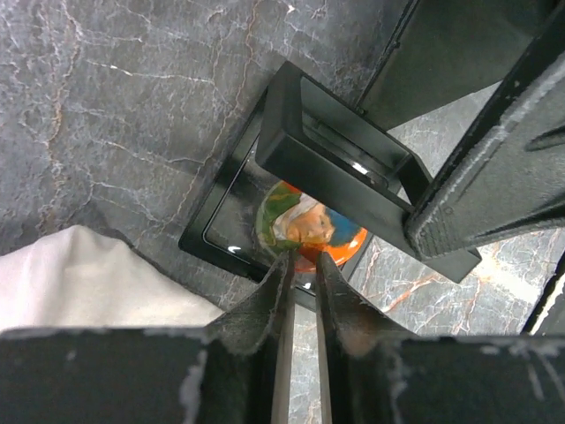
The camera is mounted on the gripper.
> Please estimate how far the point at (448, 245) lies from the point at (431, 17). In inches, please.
around 3.3 inches
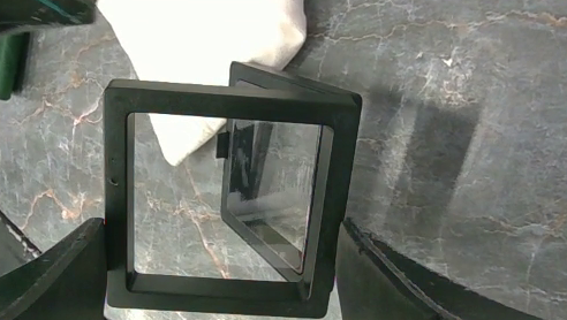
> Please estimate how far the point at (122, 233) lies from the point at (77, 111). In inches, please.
around 7.9 inches
